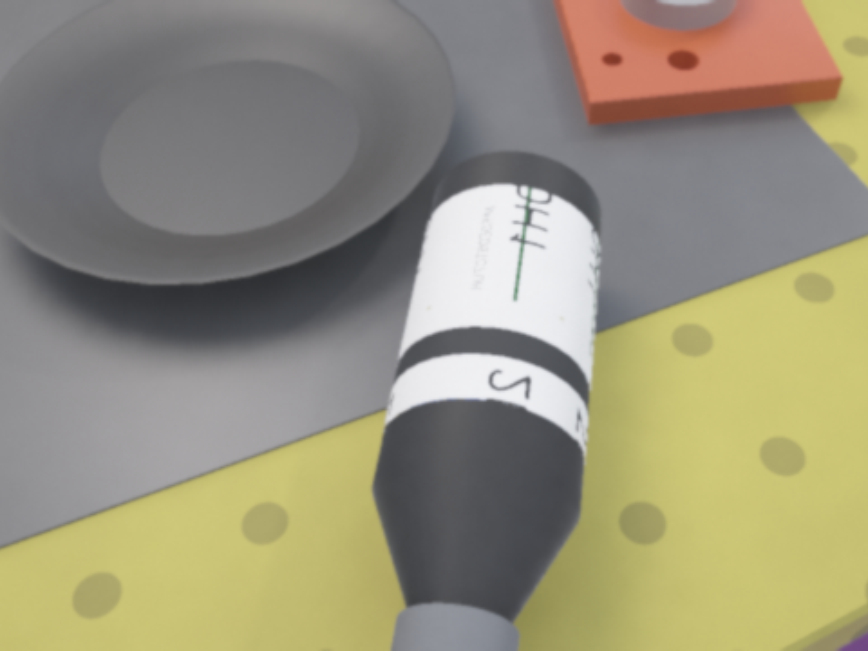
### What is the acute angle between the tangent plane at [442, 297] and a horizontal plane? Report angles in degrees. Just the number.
33

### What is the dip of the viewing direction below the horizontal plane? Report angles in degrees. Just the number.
52

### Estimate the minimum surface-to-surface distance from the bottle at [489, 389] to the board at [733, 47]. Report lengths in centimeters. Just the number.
8

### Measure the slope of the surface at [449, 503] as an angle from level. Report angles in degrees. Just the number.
28

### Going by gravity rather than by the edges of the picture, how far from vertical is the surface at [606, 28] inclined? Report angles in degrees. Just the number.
90

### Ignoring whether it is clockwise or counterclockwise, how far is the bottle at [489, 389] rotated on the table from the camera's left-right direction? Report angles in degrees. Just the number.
81

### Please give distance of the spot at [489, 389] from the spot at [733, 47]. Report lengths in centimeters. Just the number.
22

